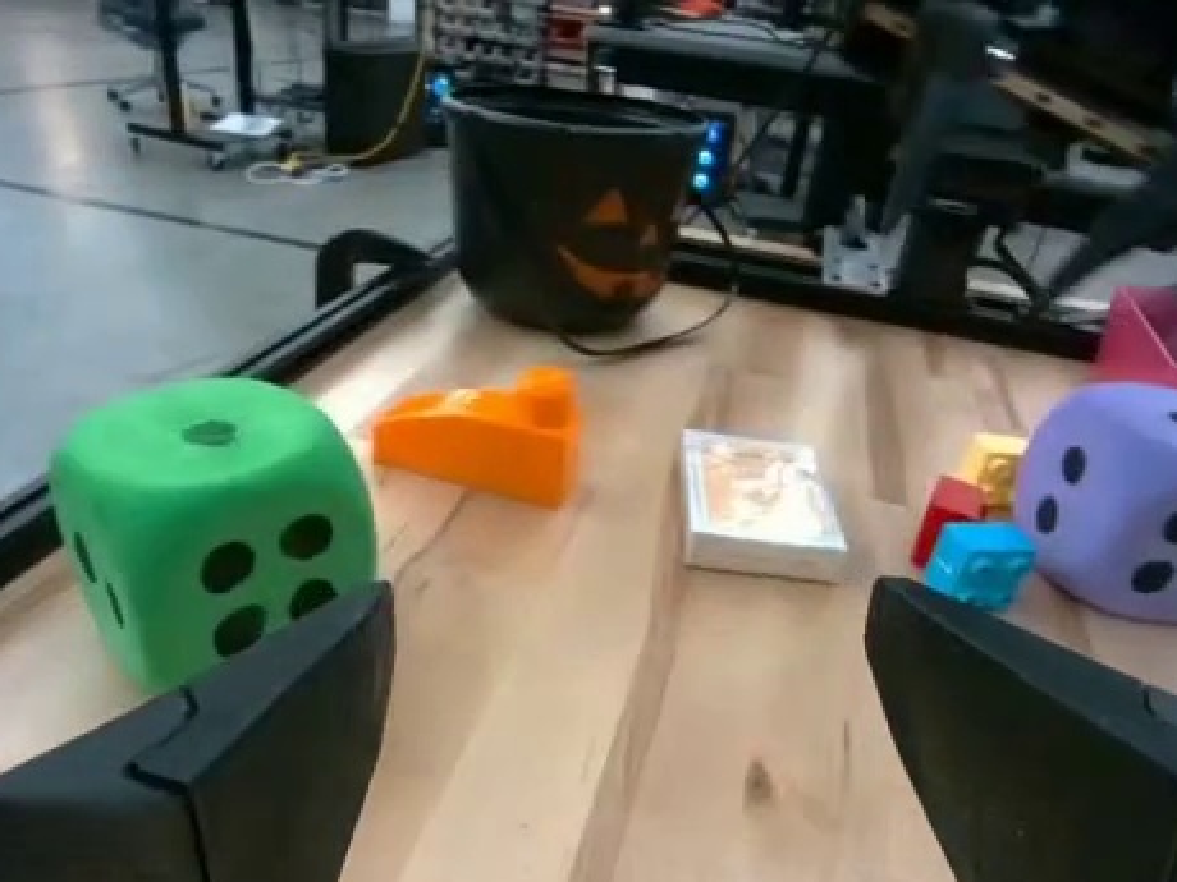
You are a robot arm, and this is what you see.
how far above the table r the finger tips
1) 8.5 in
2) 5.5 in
2)
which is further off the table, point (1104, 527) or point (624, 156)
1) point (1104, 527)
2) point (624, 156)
2)
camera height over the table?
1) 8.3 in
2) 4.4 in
1)
